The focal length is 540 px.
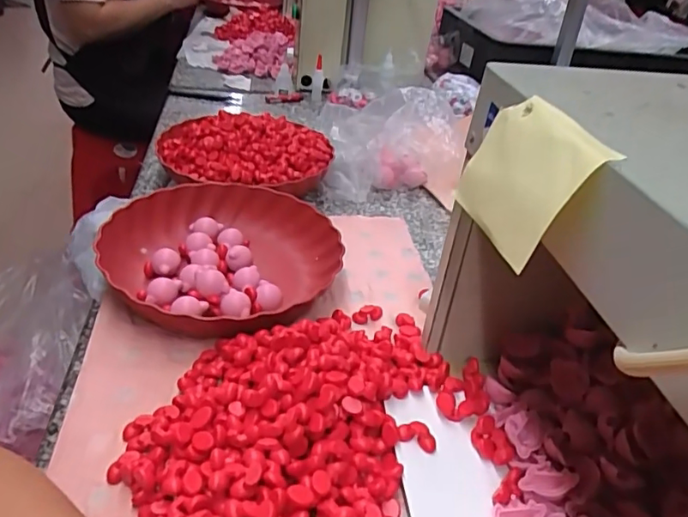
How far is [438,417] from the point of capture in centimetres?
44.2

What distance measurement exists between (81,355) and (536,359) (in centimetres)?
39.9

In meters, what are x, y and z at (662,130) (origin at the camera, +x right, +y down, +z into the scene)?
(0.197, -0.079, 0.335)

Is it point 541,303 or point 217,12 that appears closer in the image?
point 541,303

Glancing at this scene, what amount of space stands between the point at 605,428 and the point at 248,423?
26.2 centimetres

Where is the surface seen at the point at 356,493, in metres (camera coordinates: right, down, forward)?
(0.009, 0.162, 0.376)

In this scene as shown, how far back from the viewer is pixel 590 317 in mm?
440

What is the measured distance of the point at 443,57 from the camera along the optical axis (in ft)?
4.696

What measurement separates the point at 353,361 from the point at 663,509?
24.0cm

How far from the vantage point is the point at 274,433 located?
1.265ft

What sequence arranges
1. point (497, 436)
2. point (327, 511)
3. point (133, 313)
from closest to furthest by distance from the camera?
point (327, 511), point (497, 436), point (133, 313)

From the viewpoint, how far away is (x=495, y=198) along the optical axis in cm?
30.5

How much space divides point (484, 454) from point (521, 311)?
11.9 cm

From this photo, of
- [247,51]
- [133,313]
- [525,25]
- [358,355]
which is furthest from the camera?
[247,51]

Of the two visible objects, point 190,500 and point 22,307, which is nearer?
point 190,500

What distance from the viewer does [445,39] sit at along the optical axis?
1.379 metres

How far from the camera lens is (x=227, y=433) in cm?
39.2

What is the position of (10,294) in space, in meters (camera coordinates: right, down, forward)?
(-0.737, 0.081, 1.203)

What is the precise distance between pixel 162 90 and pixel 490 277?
1168 mm

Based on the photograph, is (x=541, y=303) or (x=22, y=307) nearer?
(x=541, y=303)

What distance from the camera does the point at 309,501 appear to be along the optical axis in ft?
1.123

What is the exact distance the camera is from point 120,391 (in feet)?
1.500

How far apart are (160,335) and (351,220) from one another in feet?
1.047
